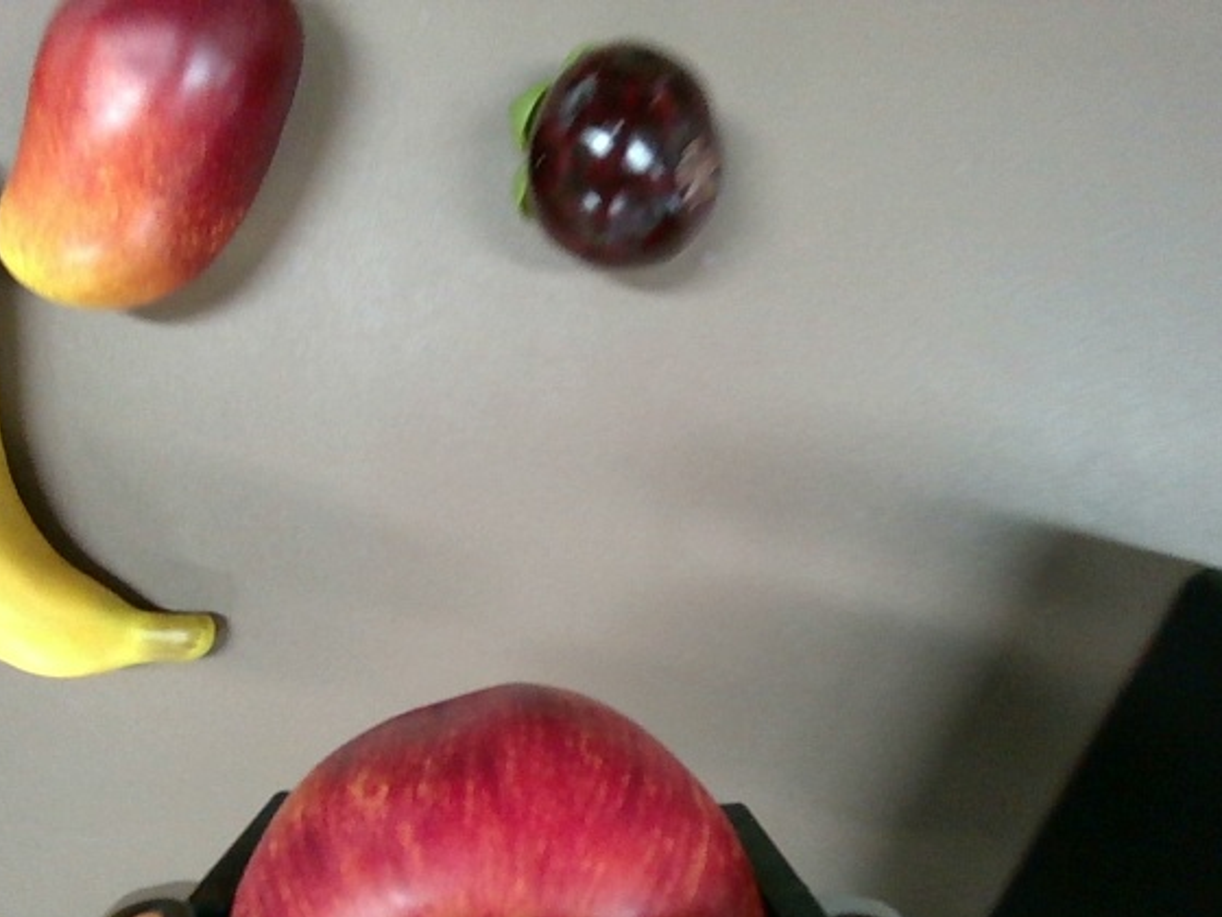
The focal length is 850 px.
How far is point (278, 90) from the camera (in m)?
0.250
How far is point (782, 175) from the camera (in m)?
0.274
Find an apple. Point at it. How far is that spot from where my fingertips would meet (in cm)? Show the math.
Where the fingertips would meet: pixel (512, 853), depth ≈ 16.4 cm
Apple: pixel (502, 872), depth ≈ 9.8 cm
Forward = object depth − fingertip depth = 9.8 − 16.4 = -6.6 cm
Right of the fingertips ≈ 0.3 cm
Down from the fingertips ≈ -2.3 cm
Distance = √(forward² + right² + down²) = √((-6.6)² + 0.3² + (-2.3)²) = 7.0 cm
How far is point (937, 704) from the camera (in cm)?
30.5
